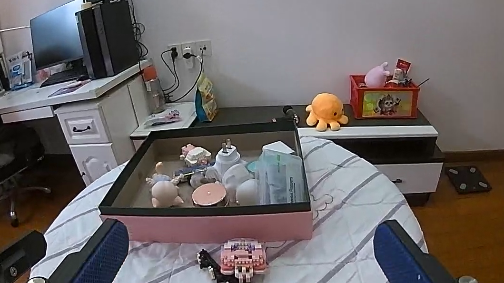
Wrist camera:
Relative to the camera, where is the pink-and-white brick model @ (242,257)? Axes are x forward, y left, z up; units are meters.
(0.307, 0.007, -0.130)
